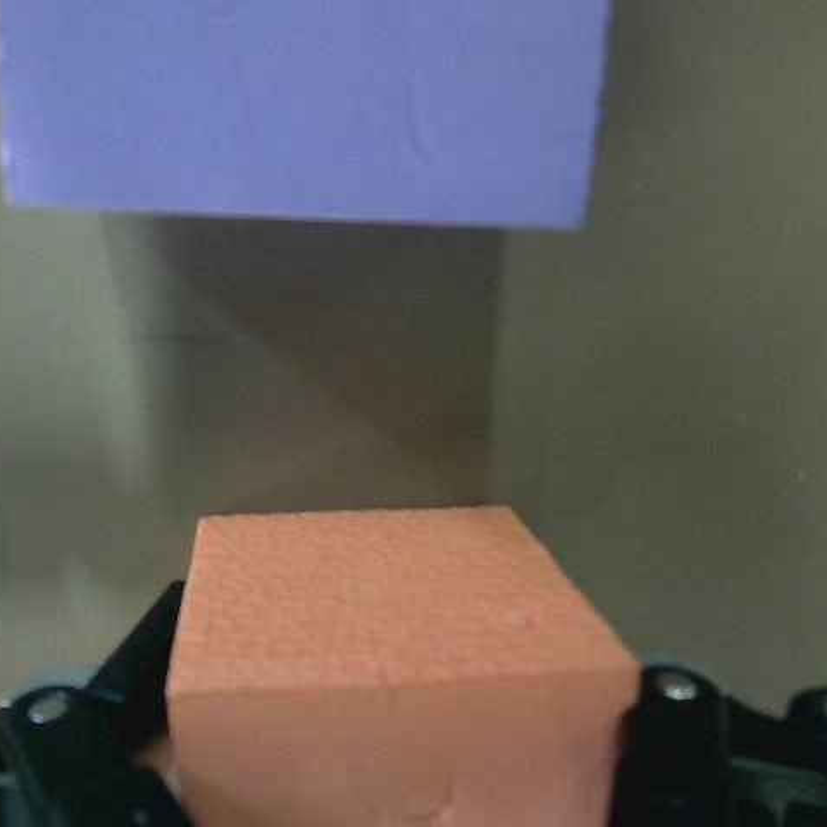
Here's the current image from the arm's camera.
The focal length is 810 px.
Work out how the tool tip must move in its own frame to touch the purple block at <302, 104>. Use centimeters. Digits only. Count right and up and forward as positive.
-1.0, 8.5, -5.9
